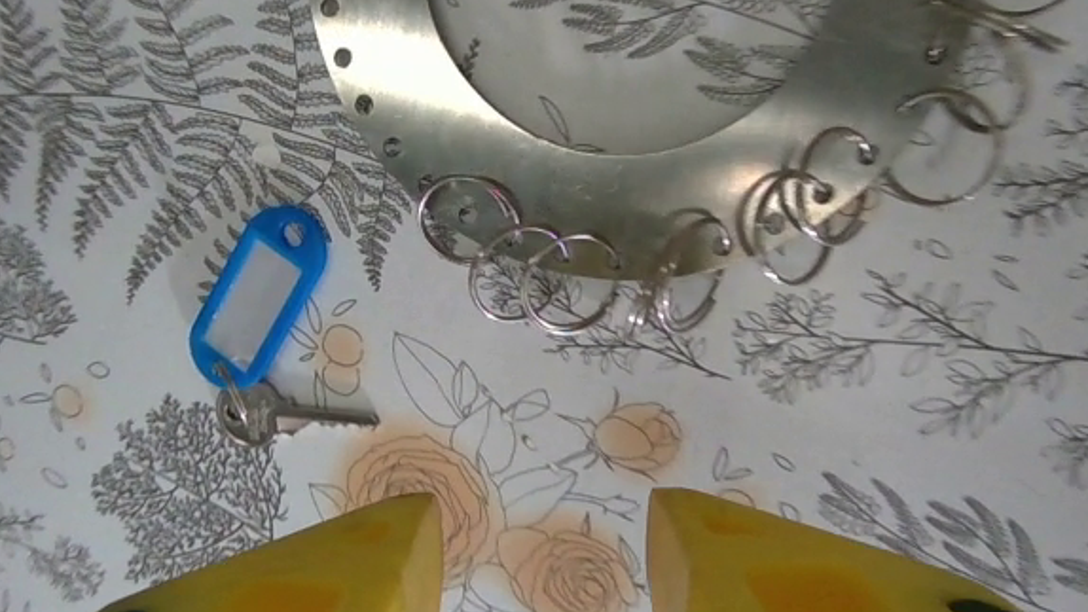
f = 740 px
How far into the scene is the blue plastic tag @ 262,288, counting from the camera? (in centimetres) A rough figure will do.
~18 centimetres

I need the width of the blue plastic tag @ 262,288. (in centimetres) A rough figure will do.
~2 centimetres

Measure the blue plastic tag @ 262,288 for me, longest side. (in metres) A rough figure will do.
~0.05 metres

